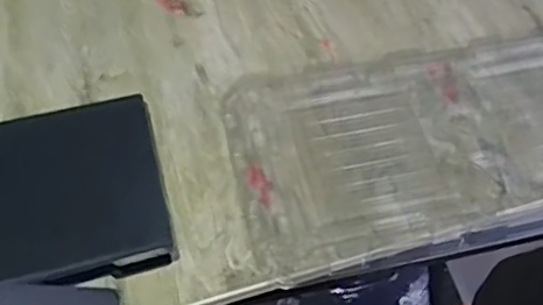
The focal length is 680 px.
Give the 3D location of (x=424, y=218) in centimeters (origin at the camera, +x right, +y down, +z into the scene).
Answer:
(16.4, 7.1, 71.7)

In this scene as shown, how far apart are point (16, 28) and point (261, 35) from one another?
0.315 m

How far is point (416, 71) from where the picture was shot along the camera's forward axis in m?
0.864

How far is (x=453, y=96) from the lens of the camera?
2.758 ft

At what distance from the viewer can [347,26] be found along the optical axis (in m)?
0.932

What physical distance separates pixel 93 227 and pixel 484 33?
58.0cm

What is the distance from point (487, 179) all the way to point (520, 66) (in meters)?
0.209

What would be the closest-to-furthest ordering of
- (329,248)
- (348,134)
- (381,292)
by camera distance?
(329,248) → (348,134) → (381,292)

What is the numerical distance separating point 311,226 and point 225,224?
0.304ft

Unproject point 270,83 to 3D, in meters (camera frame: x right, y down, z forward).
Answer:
(0.000, -0.086, 0.850)

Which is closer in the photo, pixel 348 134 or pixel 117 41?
pixel 348 134

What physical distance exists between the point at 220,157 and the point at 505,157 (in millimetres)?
329

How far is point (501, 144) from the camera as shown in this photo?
2.587 ft

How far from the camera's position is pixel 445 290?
1.228 metres

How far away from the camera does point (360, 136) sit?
0.784 m

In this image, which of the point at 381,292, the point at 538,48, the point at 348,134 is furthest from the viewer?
the point at 381,292

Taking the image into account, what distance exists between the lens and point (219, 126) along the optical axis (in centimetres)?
80.4

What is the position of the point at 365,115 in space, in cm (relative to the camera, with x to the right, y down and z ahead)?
(11.1, -4.4, 80.1)

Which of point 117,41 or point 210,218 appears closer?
point 210,218

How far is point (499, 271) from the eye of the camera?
0.350 meters

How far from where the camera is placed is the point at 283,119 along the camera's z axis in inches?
31.73

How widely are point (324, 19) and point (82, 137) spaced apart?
356 mm

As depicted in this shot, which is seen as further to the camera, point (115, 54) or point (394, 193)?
point (115, 54)
